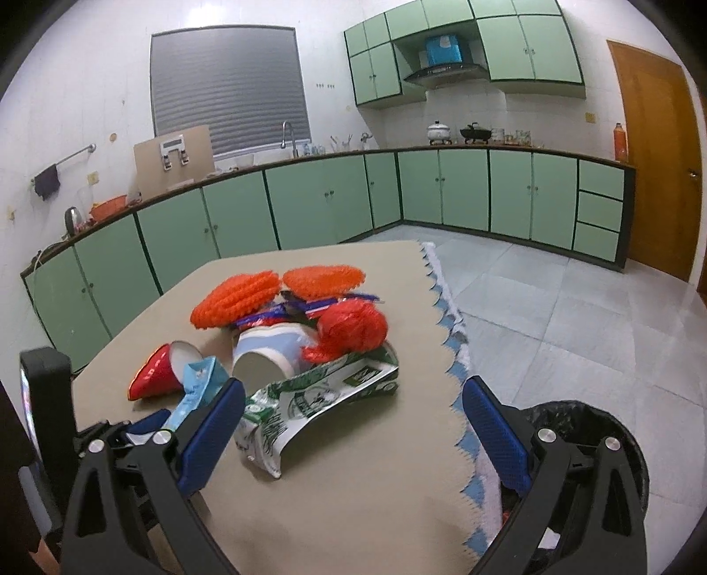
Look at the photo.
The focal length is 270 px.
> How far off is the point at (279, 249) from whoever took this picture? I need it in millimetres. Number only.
1855
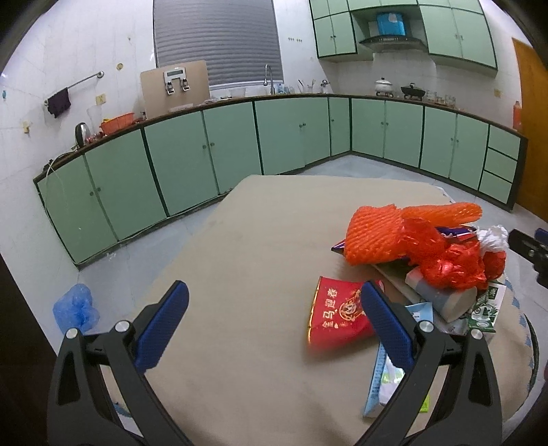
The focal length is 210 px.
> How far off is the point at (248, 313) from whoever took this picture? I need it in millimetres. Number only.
234
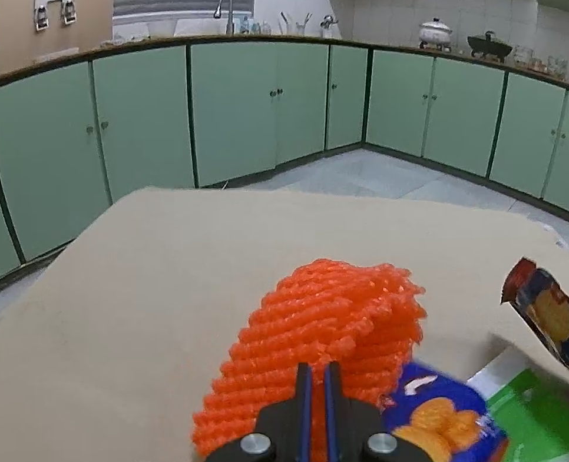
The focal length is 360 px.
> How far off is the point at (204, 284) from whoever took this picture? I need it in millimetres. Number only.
286
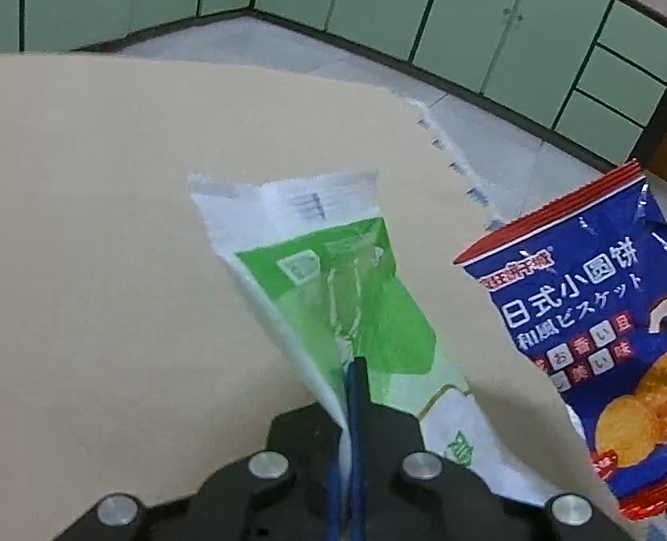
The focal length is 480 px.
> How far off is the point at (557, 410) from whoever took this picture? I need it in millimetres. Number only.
211
